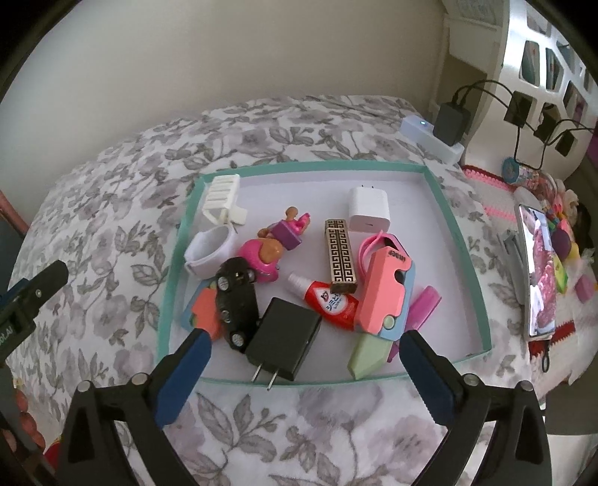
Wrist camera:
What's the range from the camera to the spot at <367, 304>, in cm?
16.0 cm

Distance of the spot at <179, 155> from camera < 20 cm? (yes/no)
no

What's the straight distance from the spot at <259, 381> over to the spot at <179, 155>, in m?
0.389 m

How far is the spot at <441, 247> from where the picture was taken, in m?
0.224 m

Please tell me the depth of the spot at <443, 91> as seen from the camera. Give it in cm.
37.3 cm

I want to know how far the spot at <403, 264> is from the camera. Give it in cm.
17.3 cm

